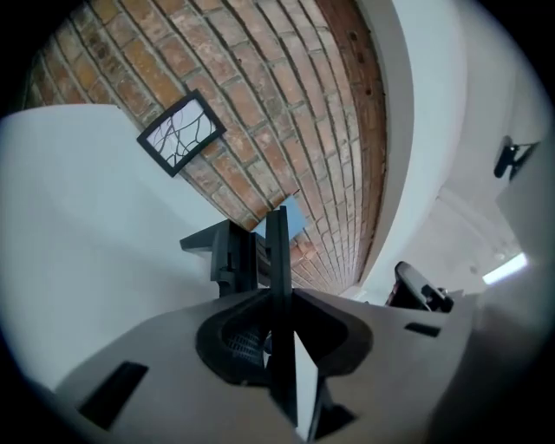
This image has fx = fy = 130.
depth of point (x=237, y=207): 37.5 cm
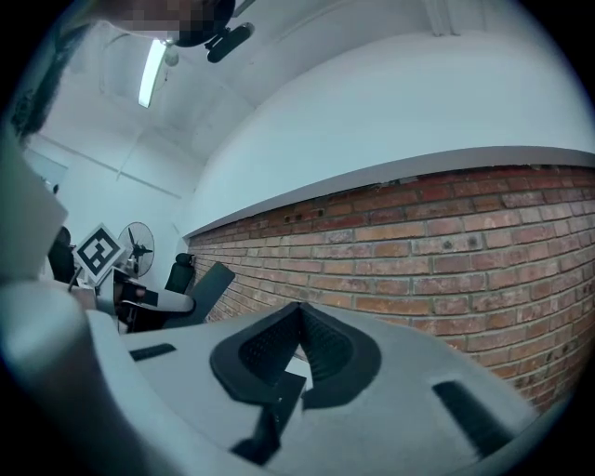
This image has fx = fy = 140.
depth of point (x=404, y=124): 31.9 cm
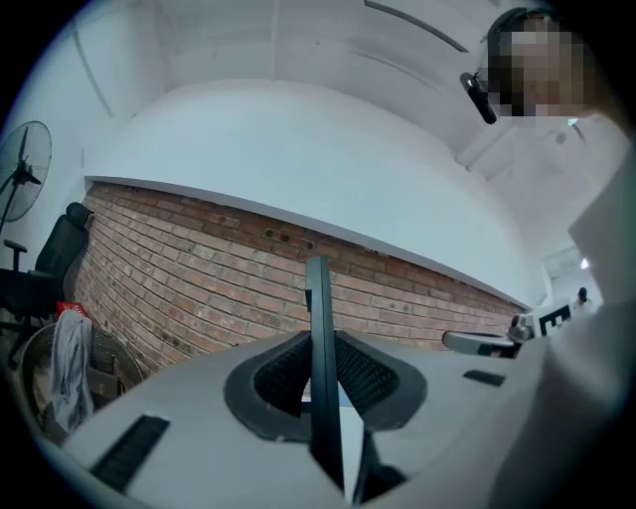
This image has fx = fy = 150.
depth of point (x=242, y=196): 53.1 cm
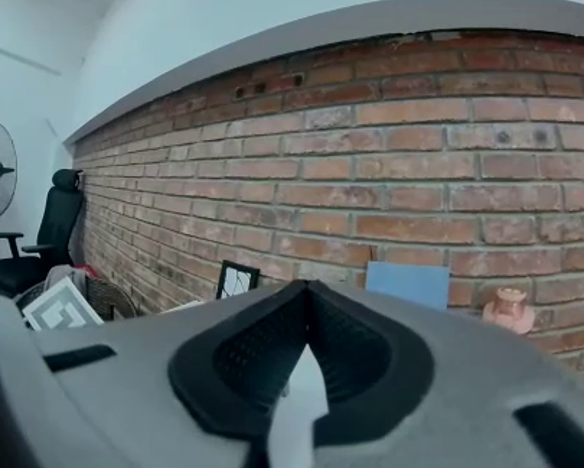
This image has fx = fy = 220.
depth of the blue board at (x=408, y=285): 37.1 cm
